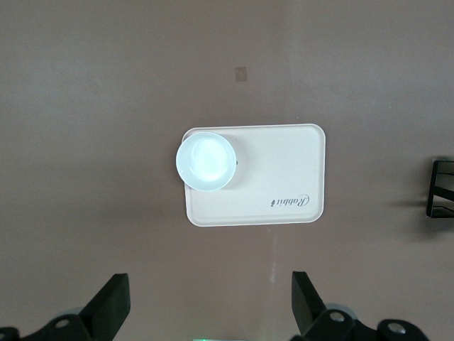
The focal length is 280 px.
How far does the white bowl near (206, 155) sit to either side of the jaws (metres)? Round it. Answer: left 0.04 m
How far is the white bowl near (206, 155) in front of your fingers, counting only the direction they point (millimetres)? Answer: 422 mm
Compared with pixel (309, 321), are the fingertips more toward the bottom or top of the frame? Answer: top
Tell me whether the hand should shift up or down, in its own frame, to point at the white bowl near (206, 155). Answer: up
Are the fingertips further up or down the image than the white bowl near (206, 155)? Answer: down
